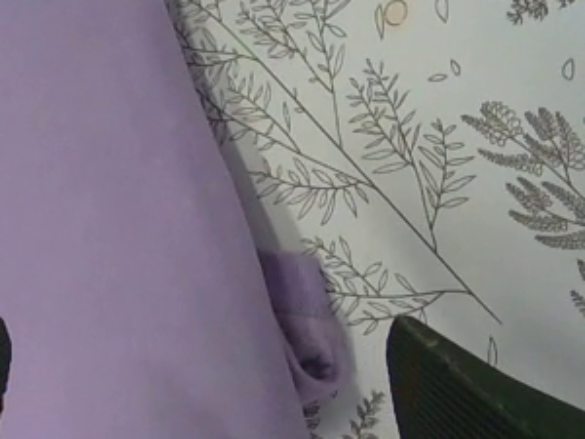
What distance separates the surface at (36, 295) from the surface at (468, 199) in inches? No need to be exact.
About 6 inches
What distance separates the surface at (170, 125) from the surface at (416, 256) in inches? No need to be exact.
About 3 inches
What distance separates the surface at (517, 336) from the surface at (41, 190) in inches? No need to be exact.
About 7 inches
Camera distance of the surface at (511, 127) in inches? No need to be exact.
About 8 inches
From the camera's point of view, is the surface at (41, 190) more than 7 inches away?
Yes
